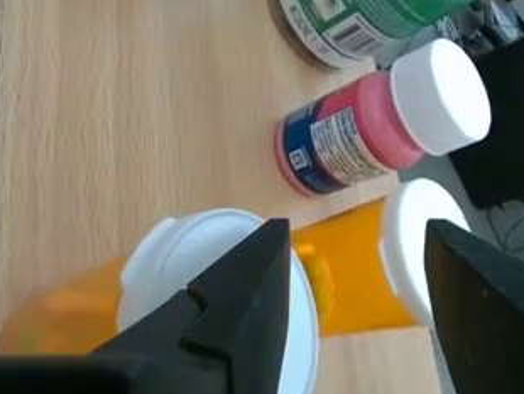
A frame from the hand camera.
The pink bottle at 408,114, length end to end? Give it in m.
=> Around 0.084 meters, longest side.
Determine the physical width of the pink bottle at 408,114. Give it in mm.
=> Something like 35 millimeters.
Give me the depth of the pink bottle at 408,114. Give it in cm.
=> The camera is 18.2 centimeters from the pink bottle at 408,114.
